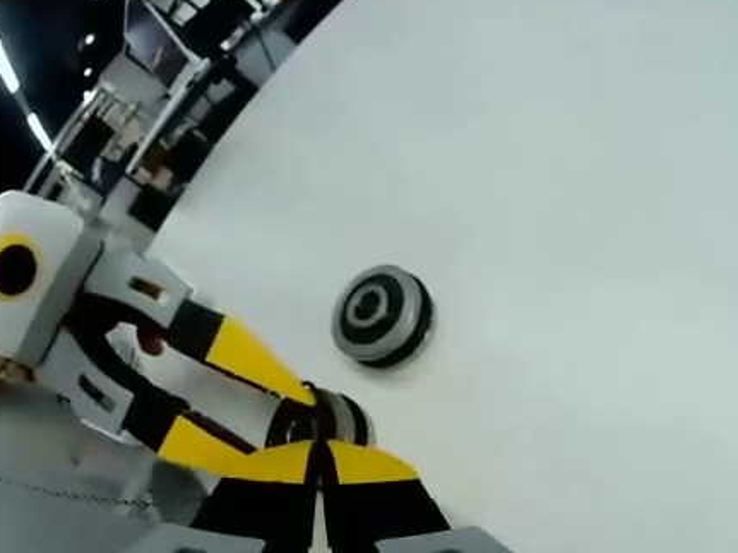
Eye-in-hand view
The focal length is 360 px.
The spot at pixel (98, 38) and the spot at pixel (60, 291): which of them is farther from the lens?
I think the spot at pixel (98, 38).

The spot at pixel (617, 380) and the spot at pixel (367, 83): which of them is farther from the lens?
I think the spot at pixel (367, 83).

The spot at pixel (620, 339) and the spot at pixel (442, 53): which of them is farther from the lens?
I think the spot at pixel (442, 53).

